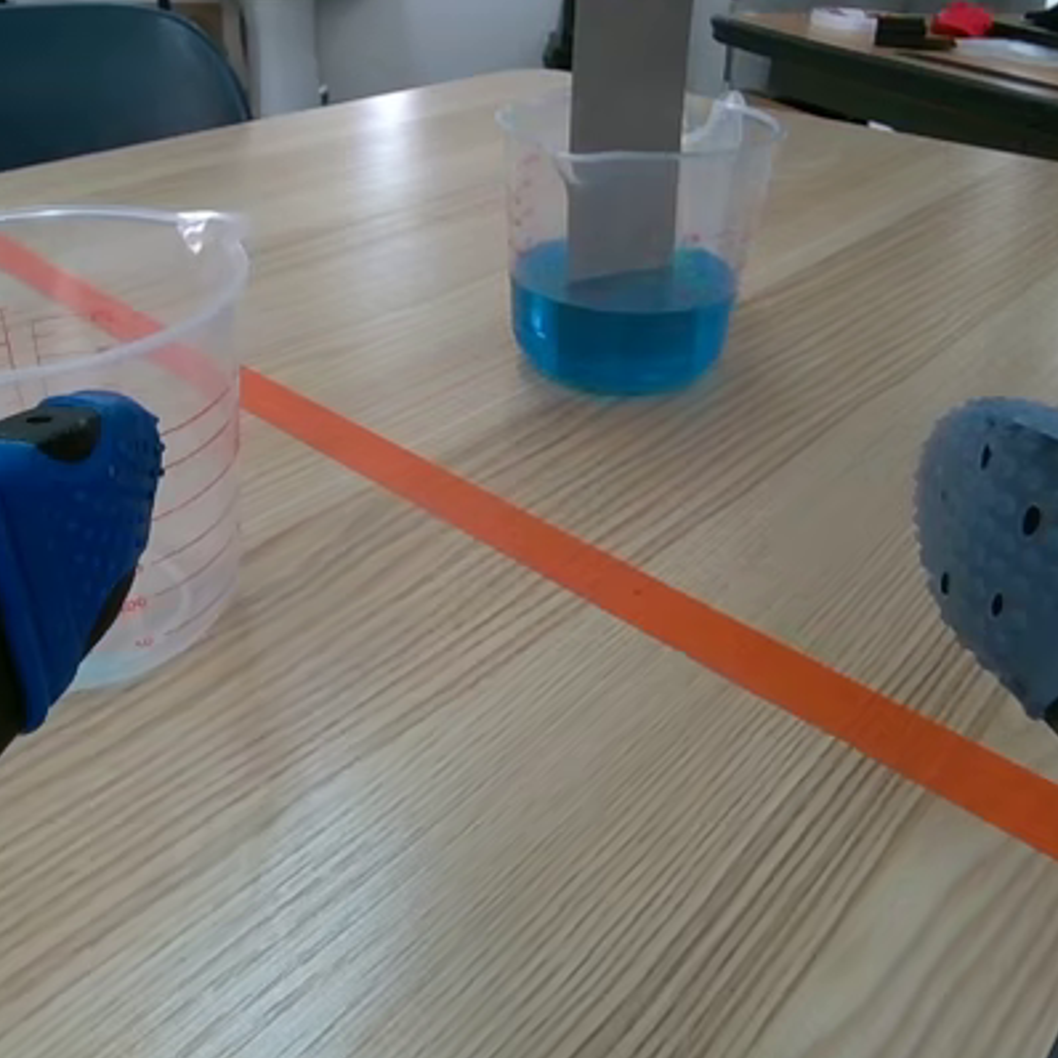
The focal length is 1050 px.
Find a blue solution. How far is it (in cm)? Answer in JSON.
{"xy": [647, 330], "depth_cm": 34.2}
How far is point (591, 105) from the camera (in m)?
0.333
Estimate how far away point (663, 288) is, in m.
0.334
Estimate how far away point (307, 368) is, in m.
0.375
